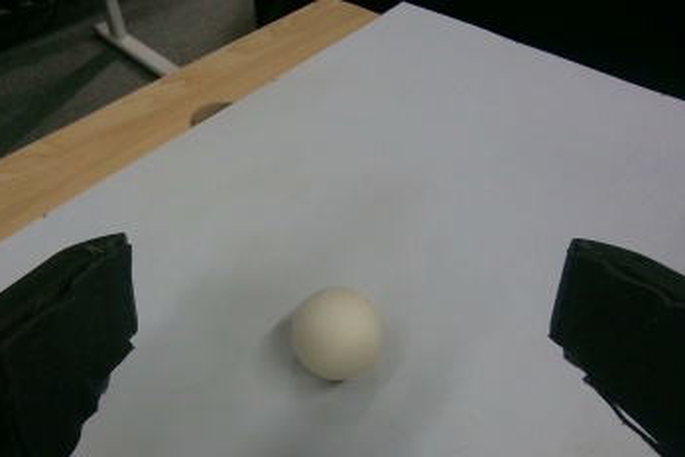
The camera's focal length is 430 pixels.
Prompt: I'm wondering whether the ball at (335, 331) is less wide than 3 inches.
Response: Yep.

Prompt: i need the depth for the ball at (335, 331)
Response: The camera is 17.1 centimeters from the ball at (335, 331).

